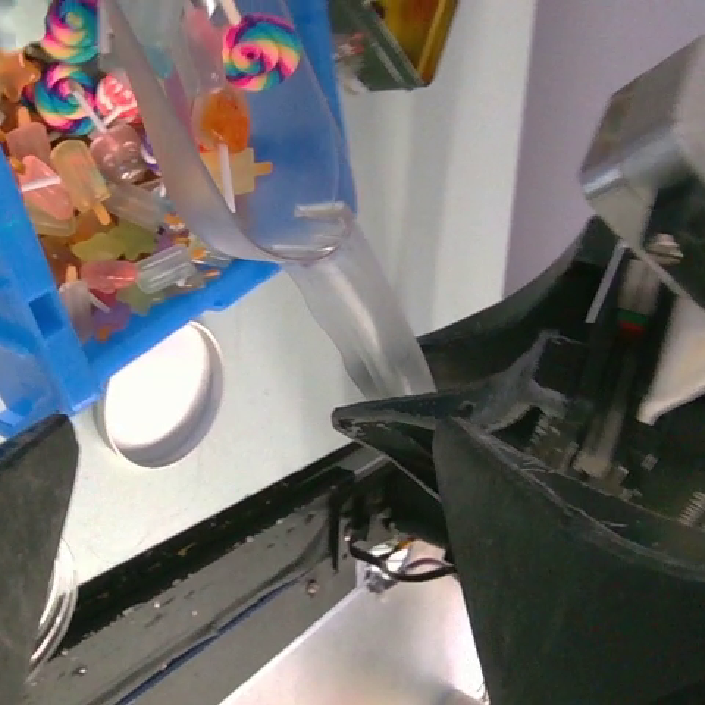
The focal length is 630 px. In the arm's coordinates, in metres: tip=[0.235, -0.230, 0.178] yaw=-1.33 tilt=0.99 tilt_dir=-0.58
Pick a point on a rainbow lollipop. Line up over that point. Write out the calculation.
Rainbow lollipop: at (65, 87)
Spot straight below the gripper: (9, 345)
Offset right in the picture ≈ 0.034 m
Offset up in the picture ≈ 0.089 m
Picture right, in the arm's axes = (cos(yaw), sin(yaw)) = (cos(-1.33), sin(-1.33)) = (0.238, -0.971)
Picture up, in the arm's axes = (-sin(yaw), cos(yaw)) = (0.971, 0.238)
Move = offset right * picture right + offset up * picture up = 0.034 * (0.238, -0.971) + 0.089 * (0.971, 0.238) = (0.095, -0.012) m
New position = tip + move = (0.235, -0.230) + (0.095, -0.012) = (0.330, -0.242) m
Length of the move = sqrt(0.095^2 + (-0.012)^2) = 0.096 m
Lined up before the move (within 0.02 m)? 0.096 >= 0.02, so no
